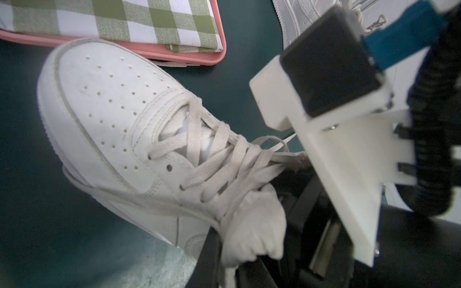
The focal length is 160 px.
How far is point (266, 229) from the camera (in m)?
0.07
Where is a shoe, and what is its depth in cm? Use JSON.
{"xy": [146, 151], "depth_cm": 9.8}
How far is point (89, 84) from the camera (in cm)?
10.0
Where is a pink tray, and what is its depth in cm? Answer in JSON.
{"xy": [152, 51], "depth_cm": 15.9}
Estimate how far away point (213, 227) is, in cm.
8.5
